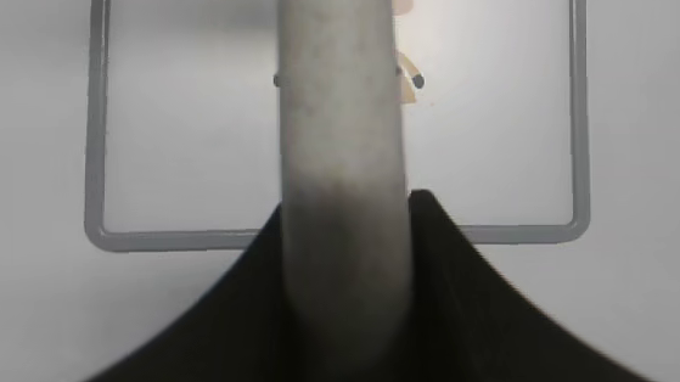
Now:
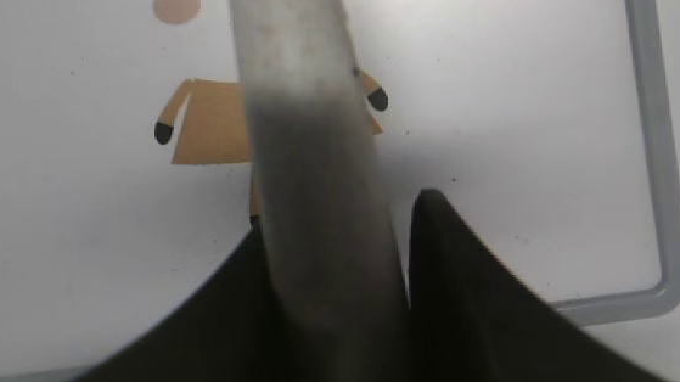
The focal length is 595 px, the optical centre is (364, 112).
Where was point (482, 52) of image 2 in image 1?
[483, 63]
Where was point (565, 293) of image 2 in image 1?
[514, 220]
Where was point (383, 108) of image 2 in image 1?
[420, 87]
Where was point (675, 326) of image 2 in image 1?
[577, 254]
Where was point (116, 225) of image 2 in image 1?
[231, 135]
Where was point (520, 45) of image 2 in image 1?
[505, 63]
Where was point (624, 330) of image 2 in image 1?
[546, 252]
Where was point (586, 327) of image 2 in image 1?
[523, 248]
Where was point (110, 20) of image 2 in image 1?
[256, 3]
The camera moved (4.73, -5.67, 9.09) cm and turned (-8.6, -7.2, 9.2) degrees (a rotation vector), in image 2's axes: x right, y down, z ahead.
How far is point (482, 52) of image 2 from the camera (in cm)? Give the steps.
Match in image 1: (483, 63)
Lens distortion: small
Without the rotation = (483, 63) rotated by (8.6, 7.2, -9.2) degrees = (550, -58)
Disparity in y = -58 - 52 = -110 px
Pixels from centre = -58 - 112 = -170 px
Depth = (focal length · move down - pixels from centre · move ahead) / disparity = (595 · (-5.67) - (-170) · 9.09) / (-110) = (-3373.65 - (-1545.3)) / (-110) = -1828.35 / (-110) = 16.6 cm
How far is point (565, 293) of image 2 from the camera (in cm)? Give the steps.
Match in image 1: (514, 220)
Lens distortion: small
Without the rotation = (514, 220) rotated by (8.6, 7.2, -9.2) degrees = (603, 100)
Disparity in y = 100 - 293 = -193 px
Pixels from centre = 100 - 112 = -12 px
Depth = (focal length · move down - pixels from centre · move ahead) / disparity = (595 · (-5.67) - (-12) · 9.09) / (-193) = (-3373.65 - (-109.08)) / (-193) = -3264.57 / (-193) = 16.9 cm
